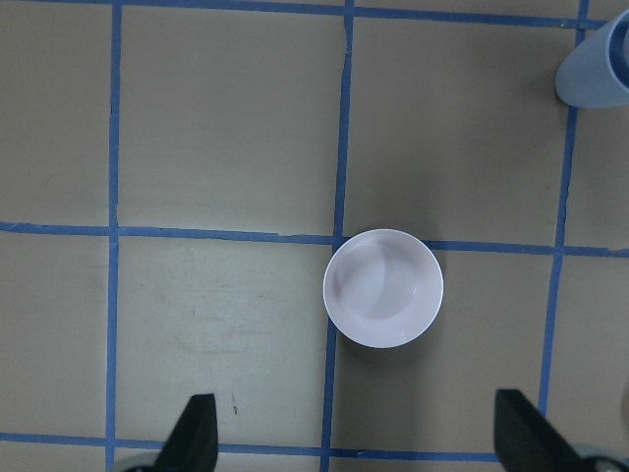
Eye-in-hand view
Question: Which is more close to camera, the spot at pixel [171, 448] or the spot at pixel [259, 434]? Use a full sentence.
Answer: Weighing the spot at pixel [171, 448] against the spot at pixel [259, 434] for camera distance, the nearer is the spot at pixel [171, 448].

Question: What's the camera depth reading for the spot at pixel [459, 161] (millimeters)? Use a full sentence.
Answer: The spot at pixel [459, 161] is at a depth of 488 millimetres.

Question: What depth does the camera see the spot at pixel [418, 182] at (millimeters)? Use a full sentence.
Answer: The range from the camera to the spot at pixel [418, 182] is 490 millimetres.

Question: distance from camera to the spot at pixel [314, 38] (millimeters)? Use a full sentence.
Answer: The spot at pixel [314, 38] sits 476 millimetres from the camera.

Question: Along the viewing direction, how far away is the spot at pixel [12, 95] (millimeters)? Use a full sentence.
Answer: The camera sees the spot at pixel [12, 95] at a depth of 479 millimetres.

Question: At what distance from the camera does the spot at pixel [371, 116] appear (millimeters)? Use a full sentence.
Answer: The distance from the camera to the spot at pixel [371, 116] comes out to 483 millimetres.

